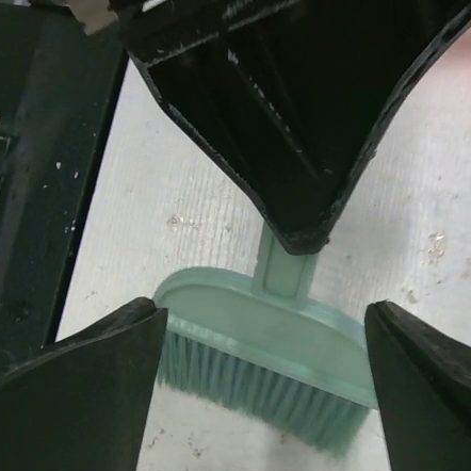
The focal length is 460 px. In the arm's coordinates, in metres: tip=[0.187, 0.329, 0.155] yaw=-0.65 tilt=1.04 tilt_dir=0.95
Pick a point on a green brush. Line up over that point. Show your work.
Green brush: at (263, 351)
Where the gripper would land: (269, 317)
Error right in the picture ~ -0.004 m
Error up in the picture ~ -0.015 m
Picture right, in the arm's axes = (cos(yaw), sin(yaw)) = (cos(-0.65), sin(-0.65)) = (0.796, -0.605)
Picture up, in the arm's axes = (-sin(yaw), cos(yaw)) = (0.605, 0.796)
Move = error right * picture right + error up * picture up = -0.004 * (0.796, -0.605) + (-0.015) * (0.605, 0.796) = (-0.012, -0.010) m
Goal = tip + move = (0.187, 0.329) + (-0.012, -0.010) = (0.175, 0.319) m
Distance to move = sqrt((-0.012)**2 + (-0.010)**2) = 0.016 m
Lined up before moving (within 0.02 m)? 0.016 < 0.02, so yes
